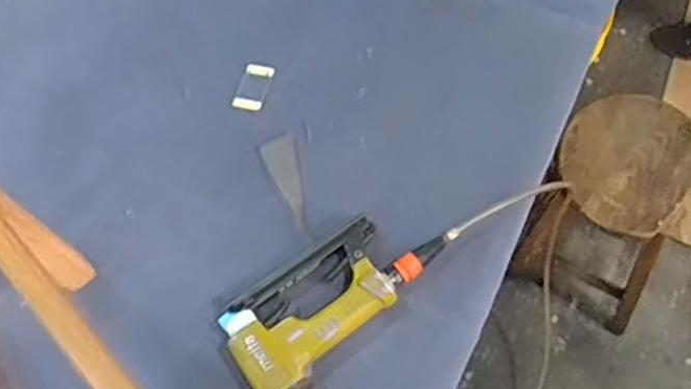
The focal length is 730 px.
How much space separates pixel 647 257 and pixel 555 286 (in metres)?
0.388

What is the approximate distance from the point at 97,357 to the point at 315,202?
34.4 cm

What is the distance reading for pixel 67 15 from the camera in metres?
0.977

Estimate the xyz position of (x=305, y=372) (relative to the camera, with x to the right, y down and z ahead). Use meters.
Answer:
(-0.039, 0.178, 0.747)

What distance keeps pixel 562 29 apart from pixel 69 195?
0.627 meters

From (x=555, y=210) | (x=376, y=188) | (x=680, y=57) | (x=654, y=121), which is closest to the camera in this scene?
(x=376, y=188)

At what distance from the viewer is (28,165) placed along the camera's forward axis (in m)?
0.907

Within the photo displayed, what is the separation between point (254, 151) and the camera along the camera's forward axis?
2.867 feet

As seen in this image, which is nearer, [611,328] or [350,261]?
[350,261]

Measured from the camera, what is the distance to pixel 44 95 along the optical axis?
940 mm

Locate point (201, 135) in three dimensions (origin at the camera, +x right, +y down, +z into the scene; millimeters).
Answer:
(-169, -70, 889)

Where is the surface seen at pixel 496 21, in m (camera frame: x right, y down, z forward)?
(0.194, -0.222, 0.913)

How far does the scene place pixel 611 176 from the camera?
122.8 cm

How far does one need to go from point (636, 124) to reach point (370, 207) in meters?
0.645

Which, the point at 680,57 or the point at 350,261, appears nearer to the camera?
the point at 350,261

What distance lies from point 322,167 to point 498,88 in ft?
0.795

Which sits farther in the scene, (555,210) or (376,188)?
(555,210)

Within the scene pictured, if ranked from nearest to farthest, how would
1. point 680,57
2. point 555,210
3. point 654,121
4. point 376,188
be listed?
point 376,188 < point 654,121 < point 555,210 < point 680,57

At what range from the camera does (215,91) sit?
3.018 feet

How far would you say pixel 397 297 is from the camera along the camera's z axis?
2.576 feet

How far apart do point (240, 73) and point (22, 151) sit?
270mm

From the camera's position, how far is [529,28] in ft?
2.946

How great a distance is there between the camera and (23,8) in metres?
0.991
